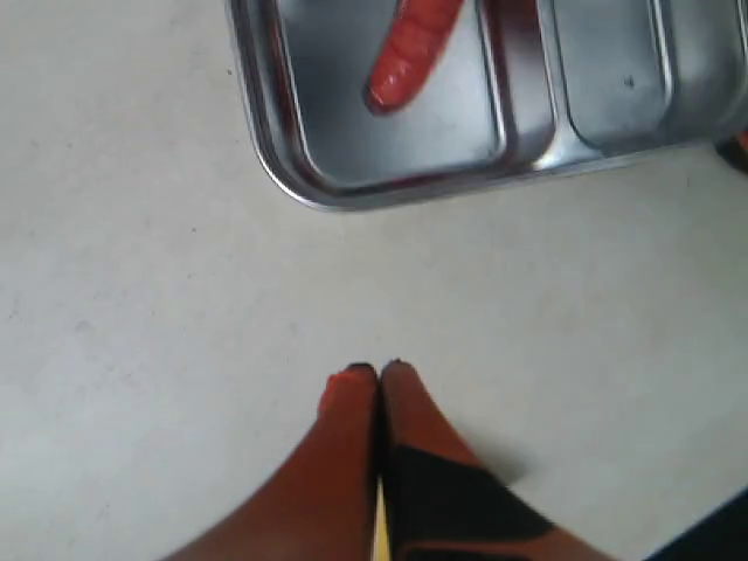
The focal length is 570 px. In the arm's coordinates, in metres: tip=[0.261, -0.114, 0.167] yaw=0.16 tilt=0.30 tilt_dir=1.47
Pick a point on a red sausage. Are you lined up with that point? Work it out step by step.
Red sausage: pixel (424, 22)
Where the gripper would land: (348, 294)
Gap right in the picture: about 0.033 m
Gap up in the picture: about 0.126 m
Picture right, in the arm's axes = (cos(yaw), sin(yaw)) = (cos(0.16), sin(0.16)) = (0.987, 0.159)
Picture up, in the arm's axes = (-sin(yaw), cos(yaw)) = (-0.159, 0.987)
Move = gap right * picture right + gap up * picture up = 0.033 * (0.987, 0.159) + 0.126 * (-0.159, 0.987) = (0.013, 0.130) m
Goal = tip + move = (0.261, -0.114) + (0.013, 0.130) = (0.274, 0.016) m
Distance to move = sqrt(0.013^2 + 0.130^2) = 0.131 m
Lined up (within 0.02 m)? 0.131 >= 0.02, so no
